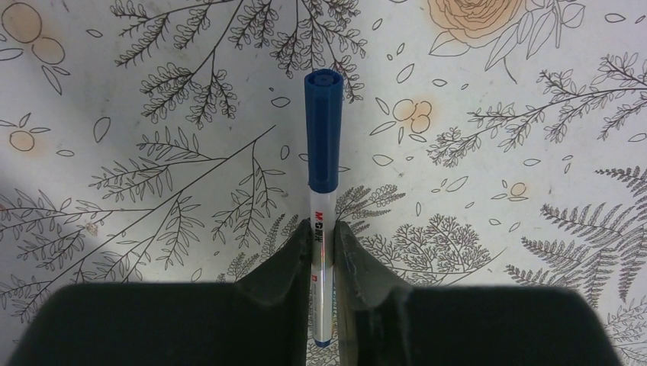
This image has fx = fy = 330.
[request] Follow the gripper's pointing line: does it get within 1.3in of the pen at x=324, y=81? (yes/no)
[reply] No
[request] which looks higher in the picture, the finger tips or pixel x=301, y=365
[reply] The finger tips
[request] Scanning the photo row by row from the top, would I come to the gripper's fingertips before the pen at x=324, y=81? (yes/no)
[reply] No
